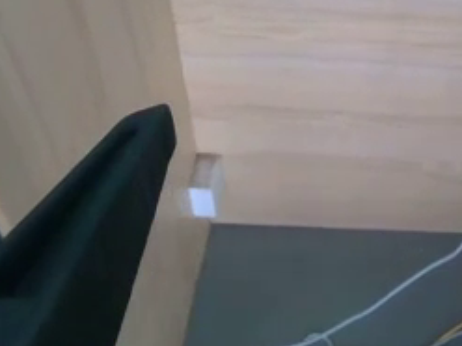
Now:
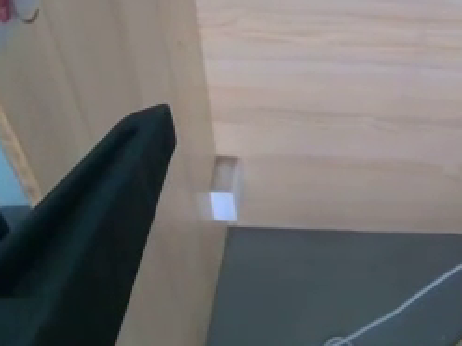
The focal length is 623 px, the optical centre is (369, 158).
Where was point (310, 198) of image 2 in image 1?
[291, 195]
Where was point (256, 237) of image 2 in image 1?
[236, 233]
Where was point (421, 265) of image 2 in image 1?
[402, 262]
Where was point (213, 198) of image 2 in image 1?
[192, 194]
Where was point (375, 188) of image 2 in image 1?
[355, 186]
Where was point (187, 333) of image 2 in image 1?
[161, 328]
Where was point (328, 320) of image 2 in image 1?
[307, 317]
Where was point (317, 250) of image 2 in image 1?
[299, 247]
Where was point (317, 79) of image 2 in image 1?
[294, 75]
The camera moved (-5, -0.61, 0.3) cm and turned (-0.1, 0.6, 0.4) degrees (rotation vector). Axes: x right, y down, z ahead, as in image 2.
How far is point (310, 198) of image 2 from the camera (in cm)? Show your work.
In image 1: (291, 195)
Lens distortion: small
Corrected for the turn = (291, 195) rotated by (0.1, -0.6, -0.4) degrees = (285, 195)
Disparity in x = 285 − 310 = -25 px
Pixels from centre = 285 − 369 = -84 px
Depth = (focal length × move right − pixels from centre × move ahead) / disparity = (623 × (-5) − (-84) × 0.3) / (-25) = (-3115 − (-25.2)) / (-25) = -3089.8 / (-25) = 123.6 cm
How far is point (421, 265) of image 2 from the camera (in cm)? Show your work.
In image 1: (402, 262)
Lens distortion: small
Corrected for the turn = (402, 262) rotated by (0.1, -0.6, -0.4) degrees = (396, 261)
Disparity in x = 396 − 421 = -25 px
Pixels from centre = 396 − 369 = 27 px
Depth = (focal length × move right − pixels from centre × move ahead) / disparity = (623 × (-5) − 27 × 0.3) / (-25) = (-3115 − 8.1) / (-25) = -3123.1 / (-25) = 124.9 cm
